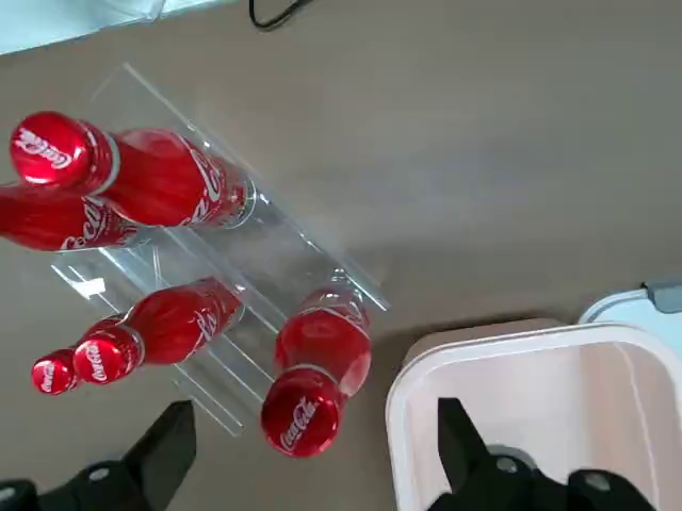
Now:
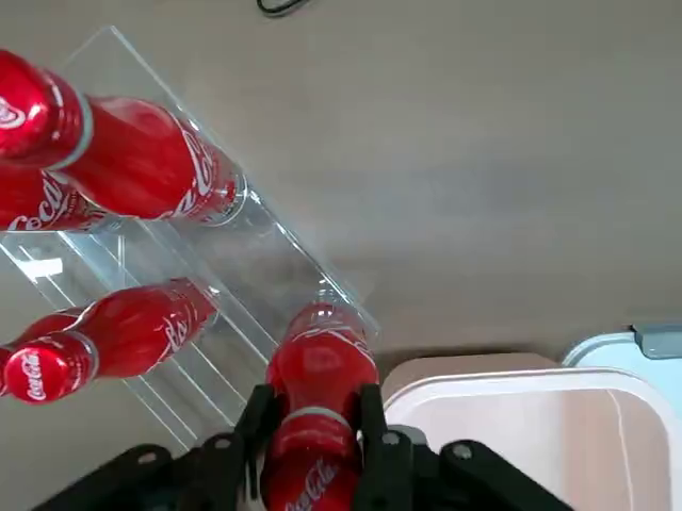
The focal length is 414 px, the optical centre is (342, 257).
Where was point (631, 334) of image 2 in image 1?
[643, 291]
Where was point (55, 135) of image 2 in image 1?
[93, 168]
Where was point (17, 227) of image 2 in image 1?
[67, 247]
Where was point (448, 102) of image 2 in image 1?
[439, 88]
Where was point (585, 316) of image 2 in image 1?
[596, 278]
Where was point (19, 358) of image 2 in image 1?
[83, 349]
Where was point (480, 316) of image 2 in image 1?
[491, 288]
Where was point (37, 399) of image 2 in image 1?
[101, 380]
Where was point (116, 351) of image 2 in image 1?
[158, 341]
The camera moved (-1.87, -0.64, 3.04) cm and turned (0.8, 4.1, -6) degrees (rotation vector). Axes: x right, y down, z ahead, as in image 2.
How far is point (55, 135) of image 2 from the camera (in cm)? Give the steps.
Same point in image 1: (93, 168)
Lens distortion: small
With the camera's turn undone = (93, 168) rotated by (-0.8, -4.1, 6) degrees = (63, 142)
Shift in x = 63 - 55 = 8 px, too small to triangulate
Estimated depth ≈ 11.1 cm
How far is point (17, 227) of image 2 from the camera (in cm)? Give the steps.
Same point in image 1: (67, 247)
Lens distortion: small
With the camera's turn undone = (67, 247) rotated by (-0.8, -4.1, 6) degrees = (25, 221)
Shift in x = 25 - 17 = 8 px, too small to triangulate
Estimated depth ≈ 24.4 cm
